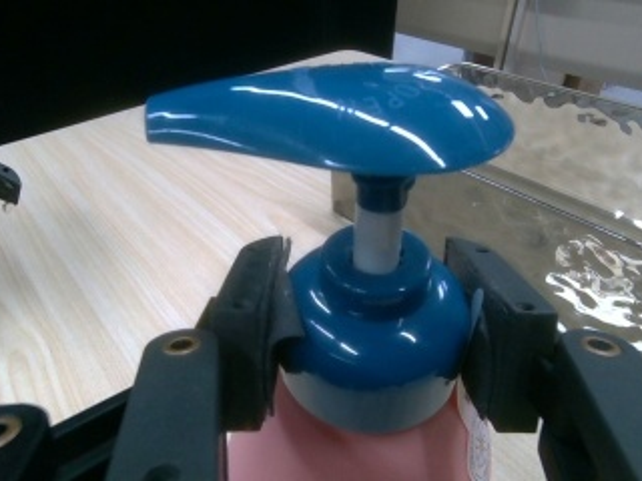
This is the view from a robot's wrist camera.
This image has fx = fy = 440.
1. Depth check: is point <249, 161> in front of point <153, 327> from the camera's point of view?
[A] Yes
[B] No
B
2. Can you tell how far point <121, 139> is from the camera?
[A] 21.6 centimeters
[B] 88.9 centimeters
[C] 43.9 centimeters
C
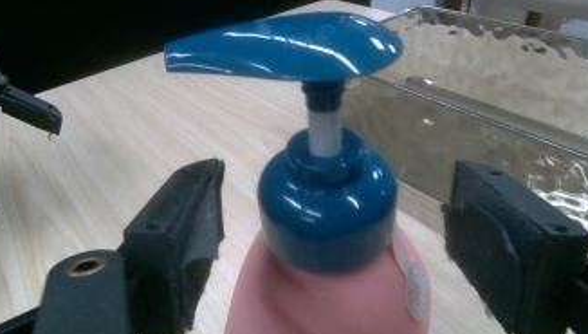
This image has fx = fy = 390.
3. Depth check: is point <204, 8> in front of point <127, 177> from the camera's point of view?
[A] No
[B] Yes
A
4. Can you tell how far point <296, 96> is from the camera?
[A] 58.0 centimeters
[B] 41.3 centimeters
B
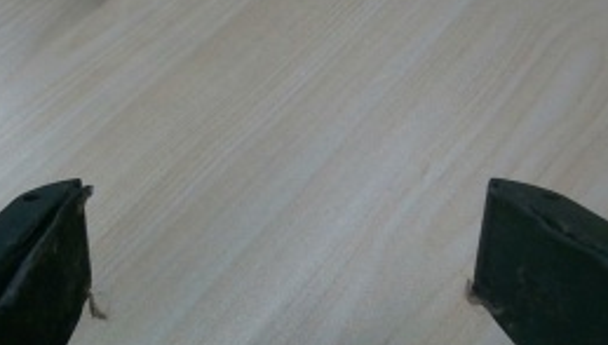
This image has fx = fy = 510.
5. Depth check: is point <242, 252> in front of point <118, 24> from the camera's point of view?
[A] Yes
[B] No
A
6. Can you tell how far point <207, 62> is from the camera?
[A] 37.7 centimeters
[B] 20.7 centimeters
B
